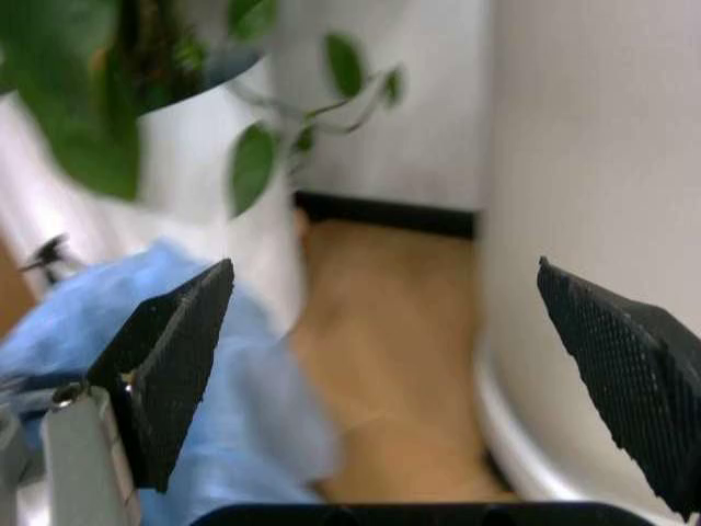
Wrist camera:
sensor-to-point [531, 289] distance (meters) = 0.330
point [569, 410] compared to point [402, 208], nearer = point [569, 410]
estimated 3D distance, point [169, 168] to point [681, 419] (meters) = 0.579
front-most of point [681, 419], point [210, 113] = point [681, 419]
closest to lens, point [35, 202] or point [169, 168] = point [169, 168]
